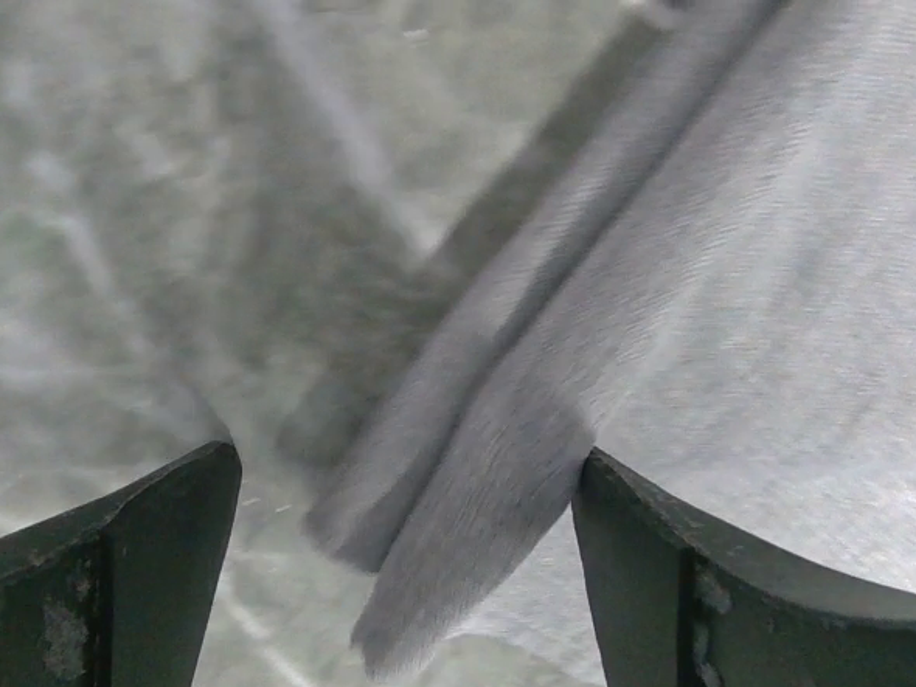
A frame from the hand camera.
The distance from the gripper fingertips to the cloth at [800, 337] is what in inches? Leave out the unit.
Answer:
4.4
